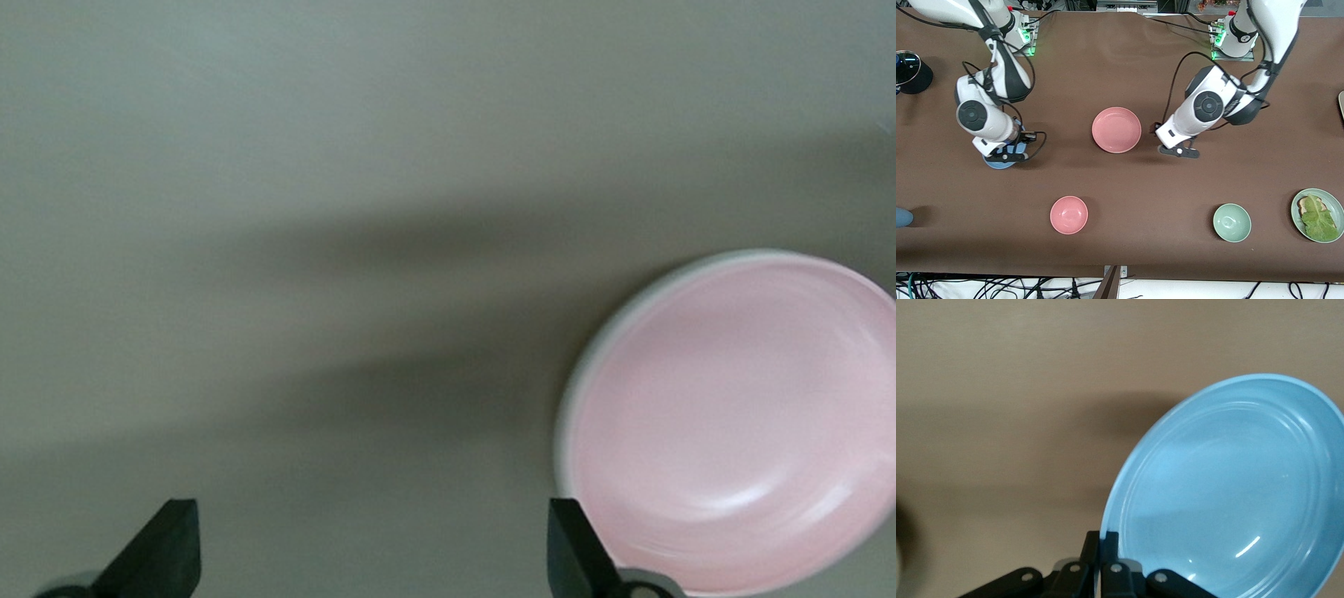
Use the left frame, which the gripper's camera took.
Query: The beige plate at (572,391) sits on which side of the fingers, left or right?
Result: right
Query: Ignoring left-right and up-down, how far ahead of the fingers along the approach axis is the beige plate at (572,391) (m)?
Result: 0.143
